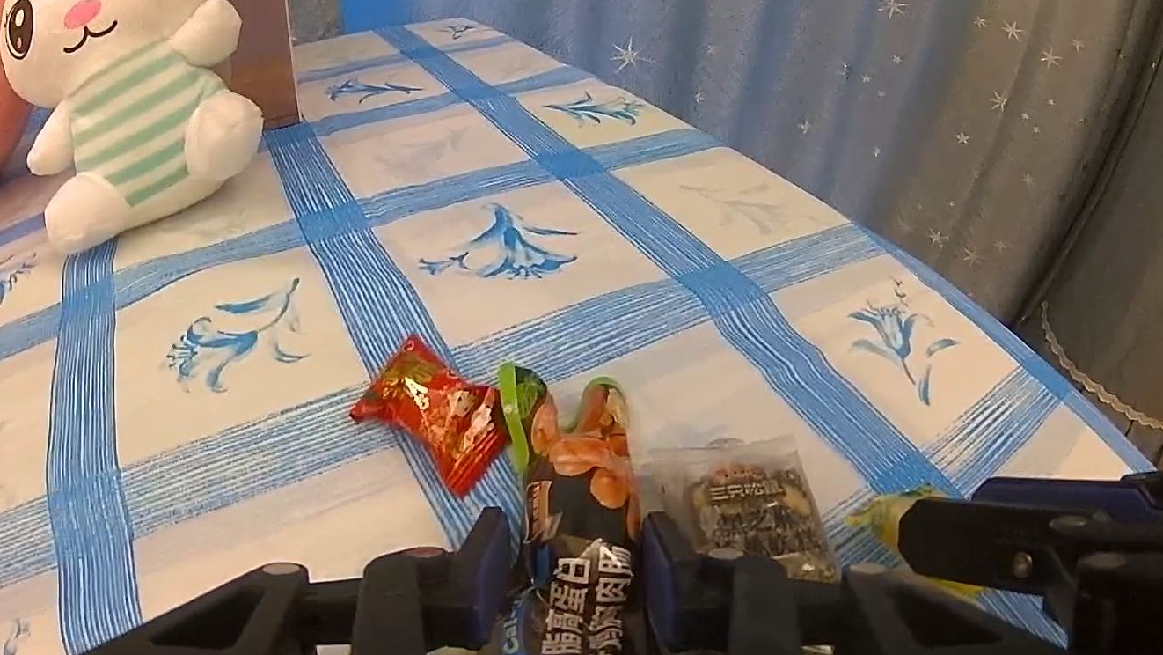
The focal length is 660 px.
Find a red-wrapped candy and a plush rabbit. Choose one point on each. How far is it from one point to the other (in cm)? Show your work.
Red-wrapped candy: at (417, 391), depth ~ 18.5 cm
Plush rabbit: at (119, 21), depth ~ 19.9 cm
Offset across the image ~ 21.4 cm
Depth offset = 19.9 - 18.5 = 1.4 cm
Distance = sqrt(offset across the image**2 + depth offset**2) = sqrt(21.4**2 + 1.4**2) = 21.4 cm
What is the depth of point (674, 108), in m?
0.64
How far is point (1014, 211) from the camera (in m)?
0.88
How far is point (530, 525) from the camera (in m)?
0.15
